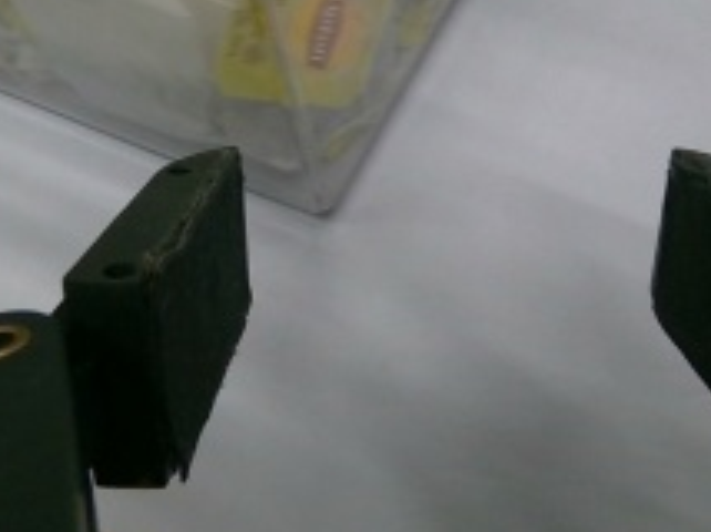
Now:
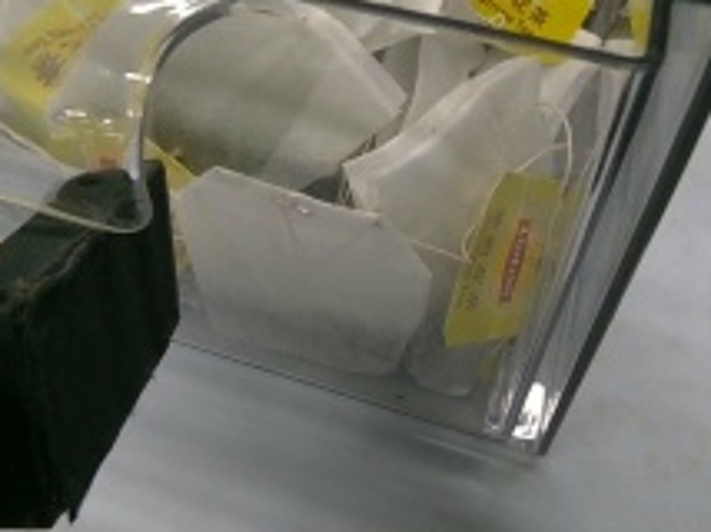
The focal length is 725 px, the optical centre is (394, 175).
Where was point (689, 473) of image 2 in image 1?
out of view
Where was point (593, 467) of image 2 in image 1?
out of view
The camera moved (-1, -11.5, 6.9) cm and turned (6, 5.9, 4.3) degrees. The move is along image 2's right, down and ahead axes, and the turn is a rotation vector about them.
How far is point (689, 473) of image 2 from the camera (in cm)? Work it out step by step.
Same point in image 1: out of view, so can't triangulate
Depth by eye ≈ 14.0 cm
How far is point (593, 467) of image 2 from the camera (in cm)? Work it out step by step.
Same point in image 1: out of view, so can't triangulate
Depth by eye ≈ 14.1 cm
